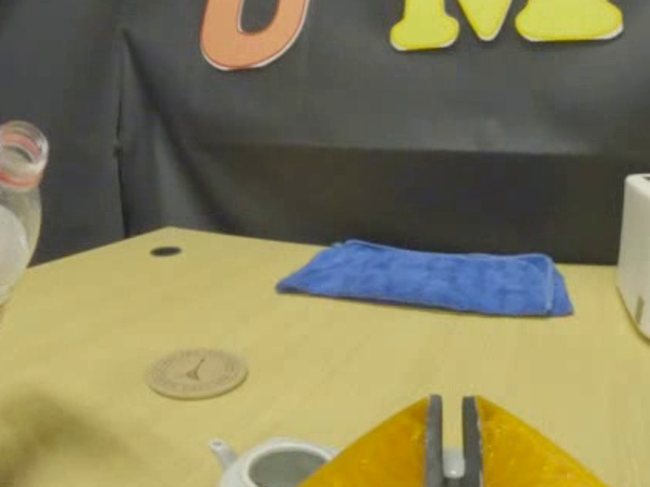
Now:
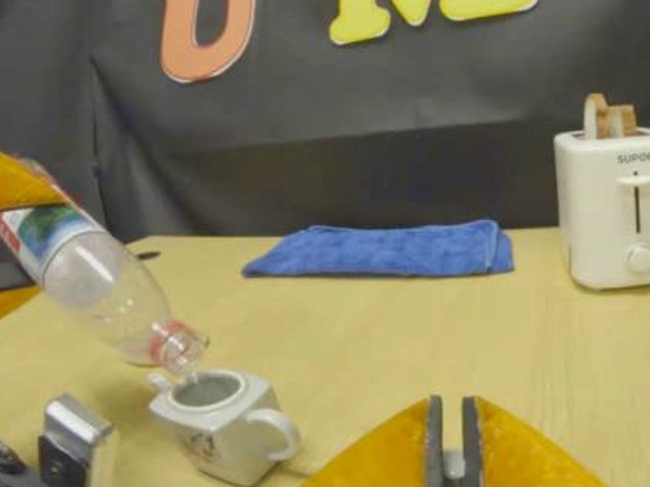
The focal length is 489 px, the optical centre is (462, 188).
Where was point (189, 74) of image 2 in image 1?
[230, 61]
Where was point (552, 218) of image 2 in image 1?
[609, 259]
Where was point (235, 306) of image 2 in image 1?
[269, 325]
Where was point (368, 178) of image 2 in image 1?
[416, 196]
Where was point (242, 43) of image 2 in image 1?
[291, 36]
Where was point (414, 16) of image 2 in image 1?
[485, 29]
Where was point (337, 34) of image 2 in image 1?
[398, 39]
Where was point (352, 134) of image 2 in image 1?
[405, 147]
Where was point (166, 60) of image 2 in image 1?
[206, 43]
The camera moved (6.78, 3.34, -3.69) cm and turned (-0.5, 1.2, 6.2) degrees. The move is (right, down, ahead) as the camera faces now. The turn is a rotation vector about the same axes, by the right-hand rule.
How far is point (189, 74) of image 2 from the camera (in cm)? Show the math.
Match in image 1: (230, 61)
Lens distortion: too large to triangulate
Estimated depth ≈ 89.4 cm
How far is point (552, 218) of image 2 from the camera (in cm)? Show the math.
Match in image 1: (609, 259)
Lens distortion: too large to triangulate
Estimated depth ≈ 71.2 cm
